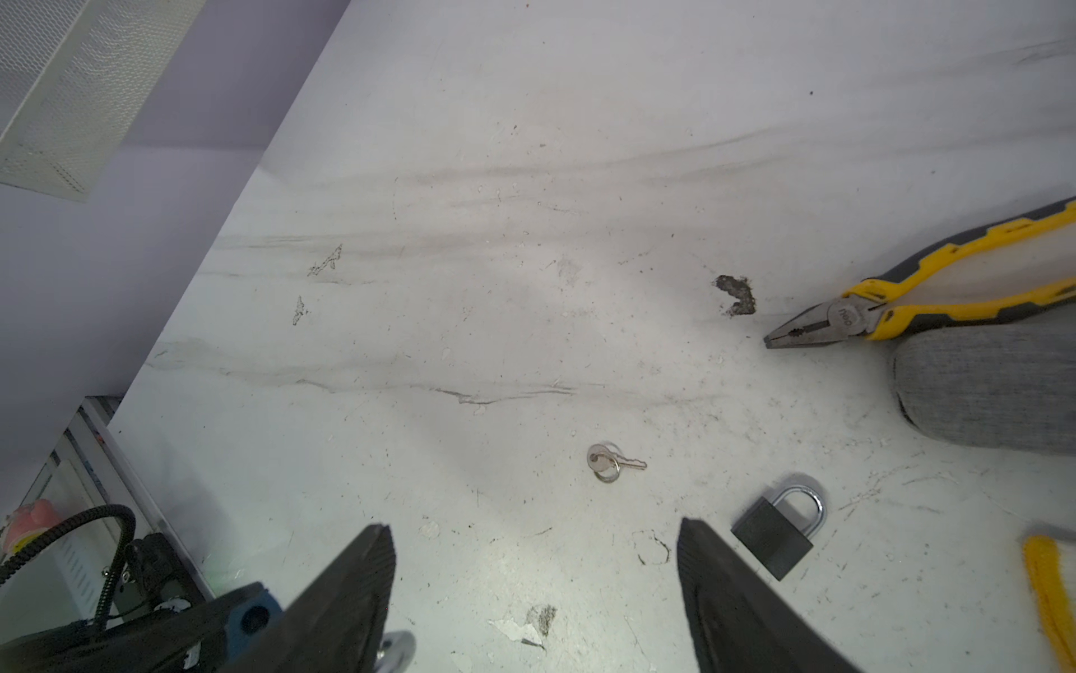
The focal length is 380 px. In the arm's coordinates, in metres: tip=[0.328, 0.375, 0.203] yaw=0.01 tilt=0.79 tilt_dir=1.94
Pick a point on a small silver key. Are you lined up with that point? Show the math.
Small silver key: at (603, 456)
Where the gripper would land if lowered straight down: (613, 471)
Gap right in the picture: about -0.007 m
Gap up in the picture: about 0.009 m
Picture right, in the arm's axes = (cos(yaw), sin(yaw)) = (cos(0.01), sin(0.01)) = (1.000, 0.010)
Picture up, in the arm's axes = (-sin(yaw), cos(yaw)) = (-0.010, 1.000)
Move = gap right * picture right + gap up * picture up = -0.007 * (1.000, 0.010) + 0.009 * (-0.010, 1.000) = (-0.007, 0.009) m
Goal = tip + move = (0.328, 0.375) + (-0.007, 0.009) = (0.321, 0.384) m
Length of the move = sqrt((-0.007)^2 + 0.009^2) = 0.011 m
Lined up (within 0.02 m)? 0.011 < 0.02, so yes
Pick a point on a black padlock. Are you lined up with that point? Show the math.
Black padlock: at (768, 534)
Where the gripper would land if lowered straight down: (613, 471)
Gap right in the picture: about 0.088 m
Gap up in the picture: about -0.029 m
Picture right, in the arm's axes = (cos(yaw), sin(yaw)) = (cos(0.01), sin(0.01)) = (1.000, 0.010)
Picture up, in the arm's axes = (-sin(yaw), cos(yaw)) = (-0.010, 1.000)
Move = gap right * picture right + gap up * picture up = 0.088 * (1.000, 0.010) + (-0.029) * (-0.010, 1.000) = (0.088, -0.028) m
Goal = tip + move = (0.328, 0.375) + (0.088, -0.028) = (0.416, 0.347) m
Length of the move = sqrt(0.088^2 + (-0.028)^2) = 0.092 m
Lined up (within 0.02 m)? 0.092 >= 0.02, so no
